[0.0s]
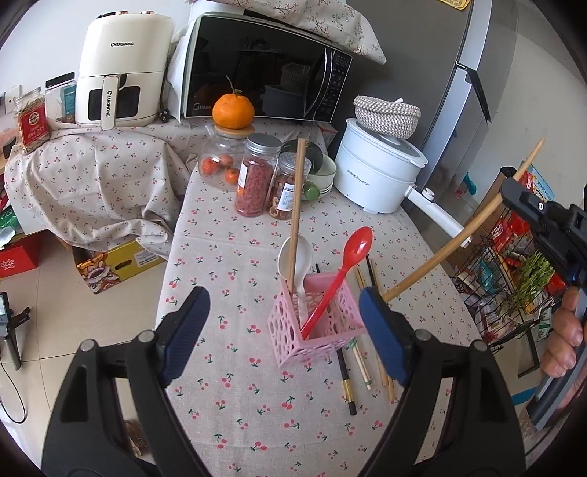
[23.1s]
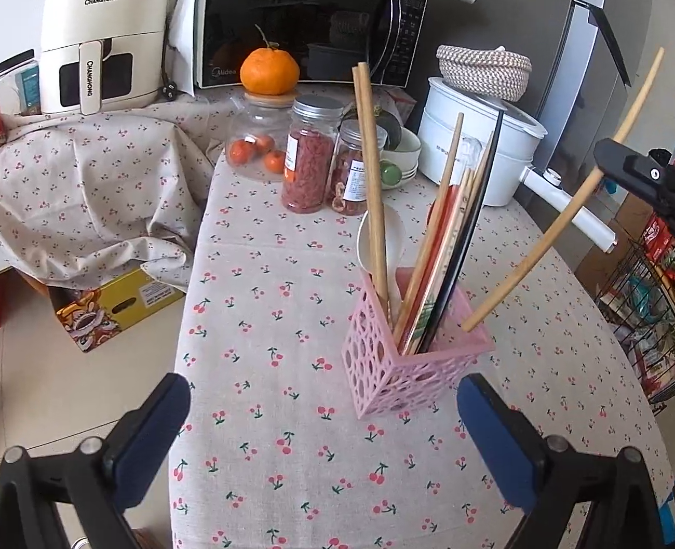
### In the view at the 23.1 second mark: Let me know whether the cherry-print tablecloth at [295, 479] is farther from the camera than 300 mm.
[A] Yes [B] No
B

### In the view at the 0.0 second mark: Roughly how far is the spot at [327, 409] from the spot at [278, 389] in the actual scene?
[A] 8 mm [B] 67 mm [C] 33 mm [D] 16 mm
B

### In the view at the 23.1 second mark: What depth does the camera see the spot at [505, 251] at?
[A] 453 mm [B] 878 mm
A

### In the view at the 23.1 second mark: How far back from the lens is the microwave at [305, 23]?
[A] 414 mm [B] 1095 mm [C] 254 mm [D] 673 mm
A

